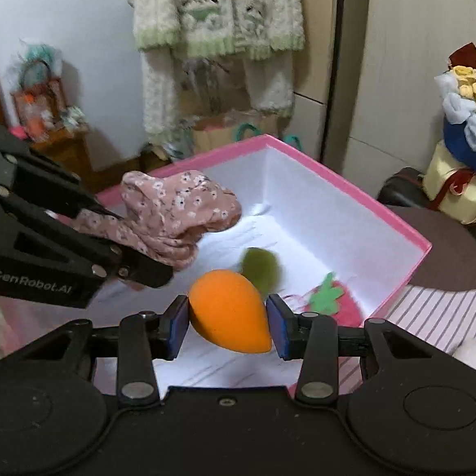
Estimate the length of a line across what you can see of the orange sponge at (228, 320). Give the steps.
Real size: about 3.9 cm
Opposite edges: (219, 269), (234, 351)
Size in pixels = sqrt((234 - 219)^2 + (351 - 269)^2) = 83 px
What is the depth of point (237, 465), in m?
0.039
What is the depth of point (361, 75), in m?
0.761
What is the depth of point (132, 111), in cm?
142.3
